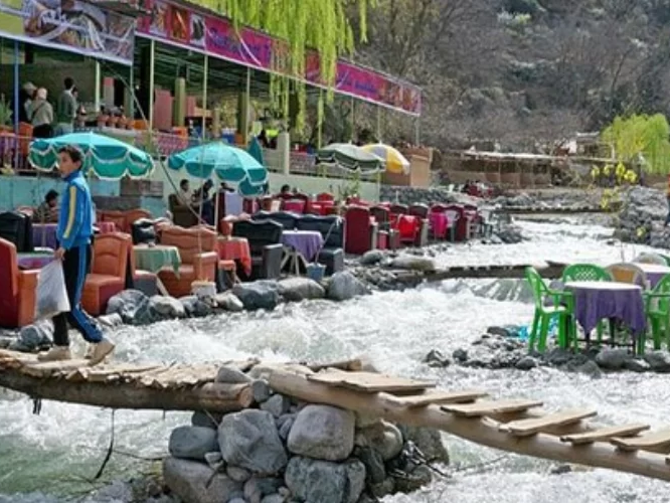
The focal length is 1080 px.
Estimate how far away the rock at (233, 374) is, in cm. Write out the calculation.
Endpoints: (215, 377), (252, 380)
True size ≈ 20.1 cm
Size in the image = sqrt((252 - 215)^2 + (380 - 377)^2) = 37 px
Distance from the camera = focal length * true size / size in the image = 1080 * 20.1 / 37 = 586.7 cm
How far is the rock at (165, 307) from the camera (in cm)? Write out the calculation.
Endpoints: (150, 306), (184, 307)
True size ≈ 37.2 cm
Size in the image = sqrt((184 - 150)^2 + (307 - 306)^2) = 34 px
Distance from the camera = focal length * true size / size in the image = 1080 * 37.2 / 34 = 1181.6 cm
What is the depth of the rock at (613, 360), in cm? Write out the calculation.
Endpoints: (594, 357), (630, 359)
True size ≈ 31.7 cm
Size in the image = sqrt((630 - 594)^2 + (359 - 357)^2) = 36 px
Distance from the camera = focal length * true size / size in the image = 1080 * 31.7 / 36 = 951.0 cm
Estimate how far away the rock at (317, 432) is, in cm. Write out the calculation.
Endpoints: (287, 435), (355, 435)
True size ≈ 33.9 cm
Size in the image = 355 - 287 = 68 px
Distance from the camera = focal length * true size / size in the image = 1080 * 33.9 / 68 = 538.4 cm
